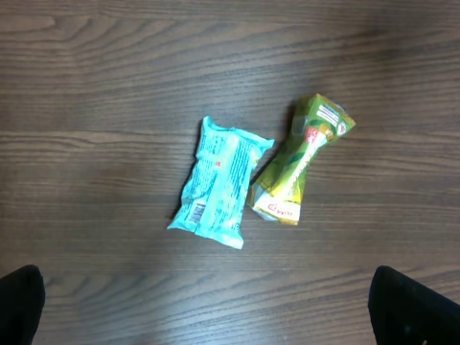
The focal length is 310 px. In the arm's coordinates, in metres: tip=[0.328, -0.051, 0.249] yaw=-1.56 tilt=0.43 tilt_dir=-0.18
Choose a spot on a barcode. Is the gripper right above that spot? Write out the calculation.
Barcode: at (196, 215)
Going straight down, the gripper lands at: (180, 197)
Offset right in the picture ~ 0.017 m
Offset up in the picture ~ -0.017 m
Picture right, in the arm's axes = (cos(yaw), sin(yaw)) = (cos(-1.56), sin(-1.56)) = (0.011, -1.000)
Picture up, in the arm's axes = (-sin(yaw), cos(yaw)) = (1.000, 0.011)
Move = offset right * picture right + offset up * picture up = 0.017 * (0.011, -1.000) + (-0.017) * (1.000, 0.011) = (-0.017, -0.017) m
Goal = tip + move = (0.328, -0.051) + (-0.017, -0.017) = (0.311, -0.068) m
Length of the move = sqrt((-0.017)**2 + (-0.017)**2) = 0.024 m
Lined up (within 0.02 m)? 0.024 >= 0.02, so no
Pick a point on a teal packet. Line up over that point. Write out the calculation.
Teal packet: at (231, 149)
Going straight down, the gripper lands at: (180, 197)
Offset right in the picture ~ 0.052 m
Offset up in the picture ~ 0.051 m
Picture right, in the arm's axes = (cos(yaw), sin(yaw)) = (cos(-1.56), sin(-1.56)) = (0.011, -1.000)
Picture up, in the arm's axes = (-sin(yaw), cos(yaw)) = (1.000, 0.011)
Move = offset right * picture right + offset up * picture up = 0.052 * (0.011, -1.000) + 0.051 * (1.000, 0.011) = (0.052, -0.051) m
Goal = tip + move = (0.328, -0.051) + (0.052, -0.051) = (0.380, -0.102) m
Length of the move = sqrt(0.052**2 + (-0.051)**2) = 0.073 m
Lined up before the move (within 0.02 m)? 0.073 >= 0.02, so no
